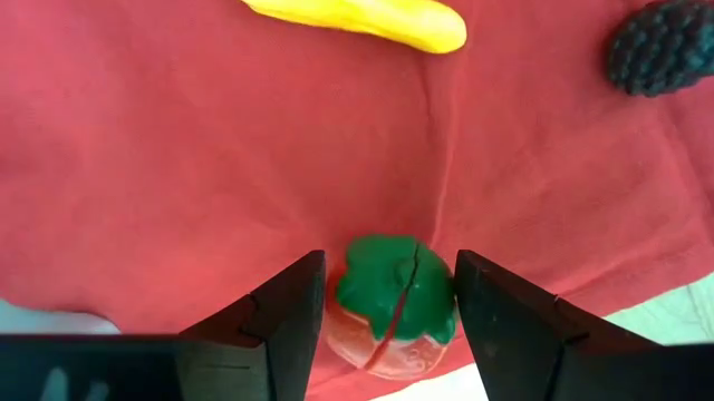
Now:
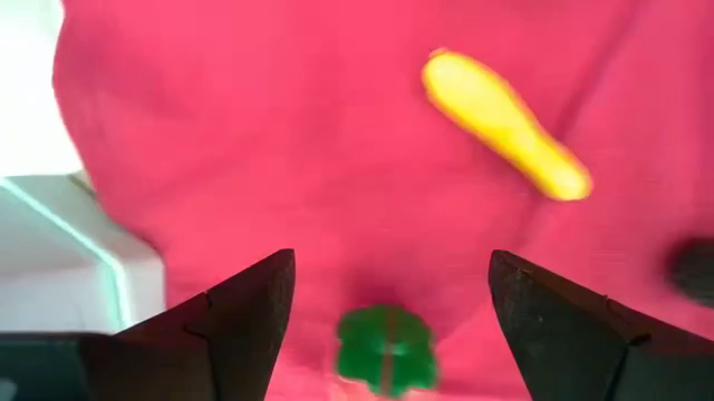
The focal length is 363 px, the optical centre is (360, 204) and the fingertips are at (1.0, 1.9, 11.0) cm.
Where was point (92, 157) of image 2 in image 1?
out of view
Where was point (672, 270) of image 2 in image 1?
[605, 66]
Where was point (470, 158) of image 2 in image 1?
[325, 55]
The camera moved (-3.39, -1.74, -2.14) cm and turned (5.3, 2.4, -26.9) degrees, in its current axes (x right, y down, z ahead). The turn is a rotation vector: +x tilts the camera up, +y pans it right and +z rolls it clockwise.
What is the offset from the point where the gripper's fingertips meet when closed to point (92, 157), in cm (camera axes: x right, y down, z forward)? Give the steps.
Match in image 1: out of view, so can't triangulate
Depth by eye ≈ 14.5 cm
Right of the camera ≈ -10.9 cm
Down from the camera ≈ -1.9 cm
From the fingertips = (right, down, depth) - fingertips = (-10.9, -1.9, 14.5) - (1.0, 1.9, 11.0) = (-11.9, -3.8, 3.5) cm
Between the fingers? no
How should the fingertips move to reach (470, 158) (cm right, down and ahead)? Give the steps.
Match in image 1: (325, 55)
Lens distortion: small
Corrected for the turn = (325, 55) rotated by (-5.3, -2.4, 26.9) degrees = (373, 89)
Shift in x = 373 - 470 = -97 px
Pixels from centre = 373 - 360 = 13 px
Depth = (focal length · move right - pixels from centre · move ahead) / shift = (363 · (-3.39) - 13 · (-2.14)) / (-97) = (-1230.57 - (-27.82)) / (-97) = -1202.75 / (-97) = 12.4 cm
Right of the camera = (x - centre x) · depth / focal length = (470 - 360) · 12.4 / 363 = 3.8 cm
Down from the camera = (y - centre y) · depth / focal length = (158 - 204) · 12.4 / 363 = -1.6 cm
From the fingertips = (right, down, depth) - fingertips = (3.8, -1.6, 12.4) - (1.0, 1.9, 11.0) = (2.8, -3.5, 1.4) cm
Between the fingers? no
